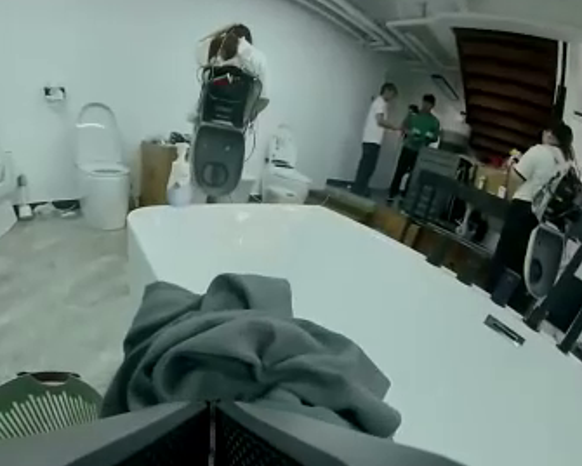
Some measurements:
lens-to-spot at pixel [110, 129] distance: 1.79 m
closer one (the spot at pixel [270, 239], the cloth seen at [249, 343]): The cloth seen at [249, 343]
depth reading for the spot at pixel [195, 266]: 0.40 m
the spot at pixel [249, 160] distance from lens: 3.06 m
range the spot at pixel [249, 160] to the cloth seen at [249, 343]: 3.06 m
